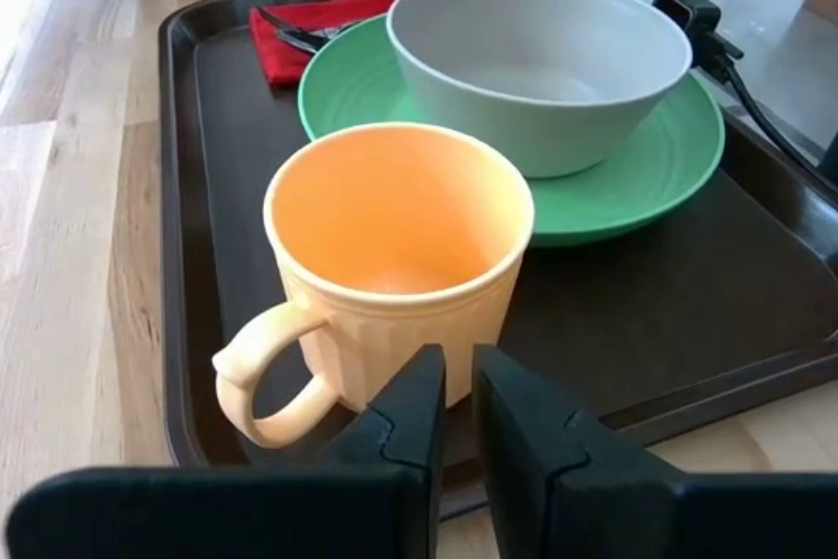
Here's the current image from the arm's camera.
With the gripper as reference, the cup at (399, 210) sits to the left.
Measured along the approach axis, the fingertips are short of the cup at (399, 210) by 4.4 inches.
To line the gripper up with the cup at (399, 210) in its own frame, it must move 0.5 inches up.
